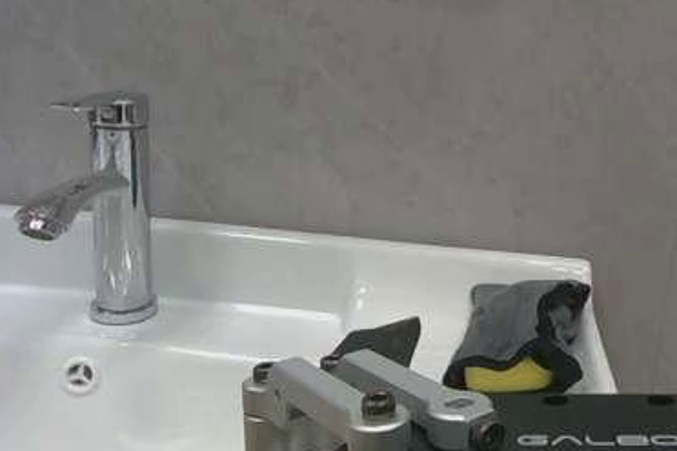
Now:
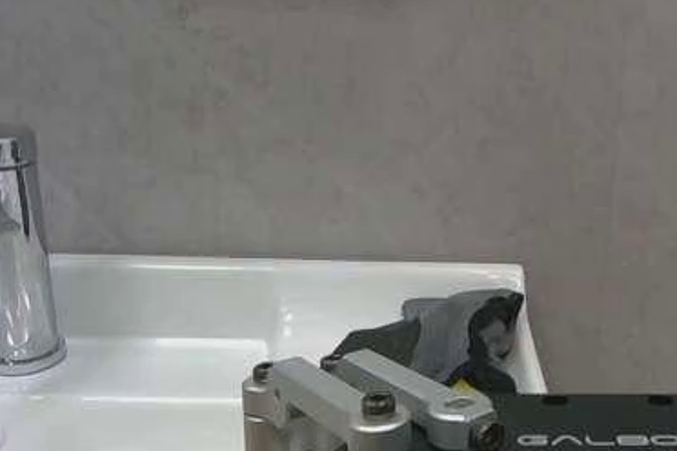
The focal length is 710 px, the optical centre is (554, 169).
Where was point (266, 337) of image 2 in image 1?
[340, 310]
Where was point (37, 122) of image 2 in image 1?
[150, 93]
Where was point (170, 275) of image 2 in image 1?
[256, 244]
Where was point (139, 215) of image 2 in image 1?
[231, 187]
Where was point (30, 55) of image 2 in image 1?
[149, 31]
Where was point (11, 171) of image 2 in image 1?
[126, 132]
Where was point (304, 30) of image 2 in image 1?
[397, 20]
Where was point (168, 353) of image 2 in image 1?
[249, 318]
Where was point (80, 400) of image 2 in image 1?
[169, 352]
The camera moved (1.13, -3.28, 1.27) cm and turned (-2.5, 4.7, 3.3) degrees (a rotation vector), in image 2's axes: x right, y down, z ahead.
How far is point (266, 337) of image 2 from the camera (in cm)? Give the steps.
Same point in image 1: (340, 310)
Lens distortion: small
Corrected for the turn = (340, 310) rotated by (2.5, -4.7, -3.3) degrees = (285, 296)
Disparity in y = 296 − 337 = -41 px
Pixels from centre = 296 − 169 = 127 px
Depth = (focal length × move down − pixels from centre × move ahead) ÷ disparity = (710 × (-3.28) − 127 × 1.27) ÷ (-41) = (-2328.8 − 161.29) ÷ (-41) = -2490.09 ÷ (-41) = 60.7 cm
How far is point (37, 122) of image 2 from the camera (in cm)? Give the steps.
Same point in image 1: (150, 93)
Lens distortion: too large to triangulate
Depth ≈ 57.6 cm
